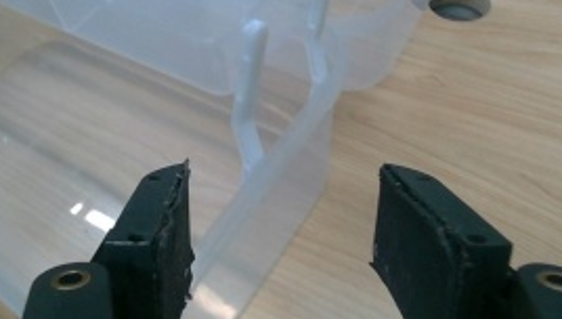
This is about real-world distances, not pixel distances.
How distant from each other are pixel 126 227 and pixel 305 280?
19.9 cm

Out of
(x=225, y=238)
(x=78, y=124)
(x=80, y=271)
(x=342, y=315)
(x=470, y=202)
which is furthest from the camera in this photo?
(x=78, y=124)

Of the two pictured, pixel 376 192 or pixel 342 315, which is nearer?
pixel 342 315

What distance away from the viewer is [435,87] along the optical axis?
0.347m

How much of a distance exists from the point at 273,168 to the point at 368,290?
0.108 m

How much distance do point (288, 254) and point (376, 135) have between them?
109 millimetres

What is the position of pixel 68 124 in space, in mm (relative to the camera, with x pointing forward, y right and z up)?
(348, -168, 27)

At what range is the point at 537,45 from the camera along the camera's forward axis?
367mm

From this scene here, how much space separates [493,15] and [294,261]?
0.274 metres

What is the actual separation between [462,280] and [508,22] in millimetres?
373

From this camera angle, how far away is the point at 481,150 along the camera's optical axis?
12.23 inches

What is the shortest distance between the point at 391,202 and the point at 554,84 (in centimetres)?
30.4

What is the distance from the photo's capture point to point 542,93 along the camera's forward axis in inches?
13.29

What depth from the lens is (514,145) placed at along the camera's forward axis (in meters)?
0.311

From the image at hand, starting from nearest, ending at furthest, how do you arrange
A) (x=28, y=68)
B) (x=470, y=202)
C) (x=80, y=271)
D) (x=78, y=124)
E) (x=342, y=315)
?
(x=80, y=271)
(x=342, y=315)
(x=470, y=202)
(x=78, y=124)
(x=28, y=68)

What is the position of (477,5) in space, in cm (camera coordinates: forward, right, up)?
(40.2, 16.5, 13.0)

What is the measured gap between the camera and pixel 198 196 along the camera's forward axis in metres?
0.301

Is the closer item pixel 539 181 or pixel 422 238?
pixel 422 238

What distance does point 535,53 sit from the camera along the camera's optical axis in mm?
362

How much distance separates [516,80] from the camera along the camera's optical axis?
34.6 cm

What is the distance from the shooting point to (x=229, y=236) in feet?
0.582

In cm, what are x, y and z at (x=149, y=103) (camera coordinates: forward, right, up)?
(35.6, -10.4, 4.4)
